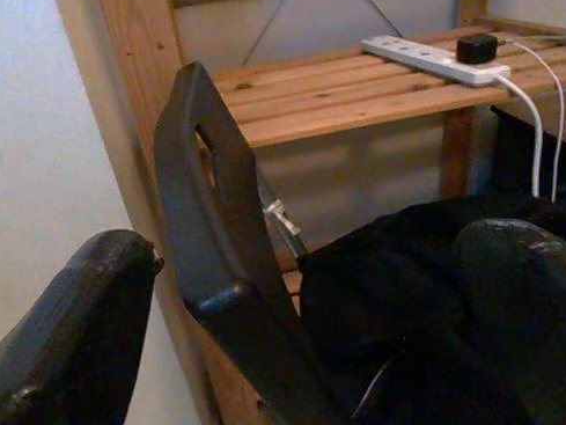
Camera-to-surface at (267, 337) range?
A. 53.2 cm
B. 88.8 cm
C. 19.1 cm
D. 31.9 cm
C
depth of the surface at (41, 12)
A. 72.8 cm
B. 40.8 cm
B
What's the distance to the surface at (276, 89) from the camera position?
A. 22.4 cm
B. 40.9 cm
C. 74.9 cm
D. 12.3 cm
C
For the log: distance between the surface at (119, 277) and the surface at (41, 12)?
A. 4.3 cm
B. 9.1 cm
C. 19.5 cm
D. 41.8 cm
D
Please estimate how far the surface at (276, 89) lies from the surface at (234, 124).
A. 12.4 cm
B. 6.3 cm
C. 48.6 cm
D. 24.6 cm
D
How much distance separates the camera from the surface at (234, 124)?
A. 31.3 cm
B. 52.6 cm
B
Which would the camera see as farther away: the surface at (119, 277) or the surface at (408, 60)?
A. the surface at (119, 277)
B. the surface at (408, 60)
B
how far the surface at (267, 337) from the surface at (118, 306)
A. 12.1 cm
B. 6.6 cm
A
